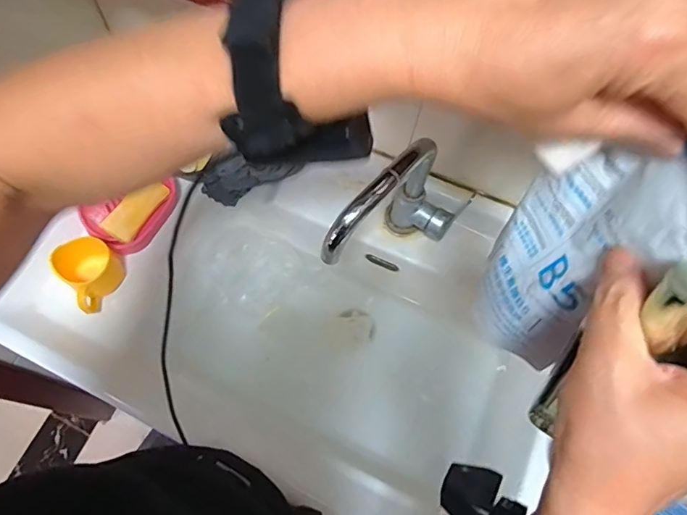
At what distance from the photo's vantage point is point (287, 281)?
2.740 ft

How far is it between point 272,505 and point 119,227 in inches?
18.66

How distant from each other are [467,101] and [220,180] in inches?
24.68

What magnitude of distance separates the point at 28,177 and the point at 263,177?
56.0 cm

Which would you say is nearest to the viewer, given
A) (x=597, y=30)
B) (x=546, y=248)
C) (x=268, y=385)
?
(x=597, y=30)

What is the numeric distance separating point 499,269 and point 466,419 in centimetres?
52.8

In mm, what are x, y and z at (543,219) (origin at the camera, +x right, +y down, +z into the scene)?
(121, -23, 313)

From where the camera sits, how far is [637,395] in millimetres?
220

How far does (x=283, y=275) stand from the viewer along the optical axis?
0.83 m

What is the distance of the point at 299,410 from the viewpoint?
813mm

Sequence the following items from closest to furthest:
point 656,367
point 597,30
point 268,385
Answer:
point 597,30, point 656,367, point 268,385

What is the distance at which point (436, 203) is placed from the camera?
0.72 metres

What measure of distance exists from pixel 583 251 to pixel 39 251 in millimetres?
654

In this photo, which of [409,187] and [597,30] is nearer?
[597,30]

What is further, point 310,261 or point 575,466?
point 310,261

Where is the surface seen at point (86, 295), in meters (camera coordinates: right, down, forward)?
(-0.368, 0.054, 0.675)

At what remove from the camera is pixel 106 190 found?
23.9cm

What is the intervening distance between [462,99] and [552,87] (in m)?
0.03

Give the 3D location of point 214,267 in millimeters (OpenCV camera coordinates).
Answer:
(-216, 17, 809)

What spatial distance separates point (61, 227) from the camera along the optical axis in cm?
65.4

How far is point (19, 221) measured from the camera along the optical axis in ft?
0.73

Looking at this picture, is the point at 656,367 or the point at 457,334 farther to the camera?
the point at 457,334

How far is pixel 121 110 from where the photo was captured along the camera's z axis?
206mm
